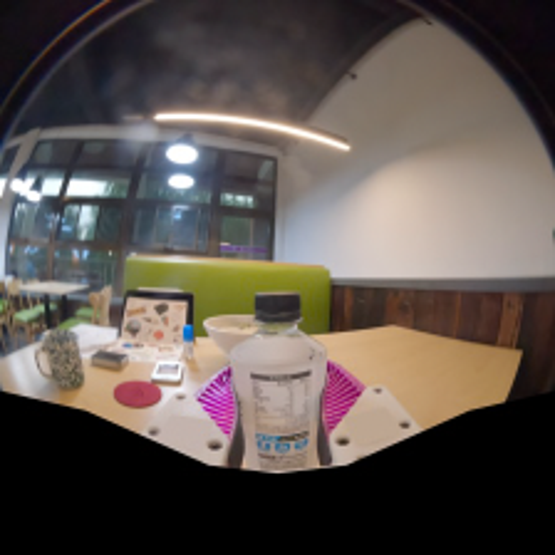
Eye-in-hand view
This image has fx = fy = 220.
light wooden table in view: yes
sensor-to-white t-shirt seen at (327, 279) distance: no white t-shirt in this image
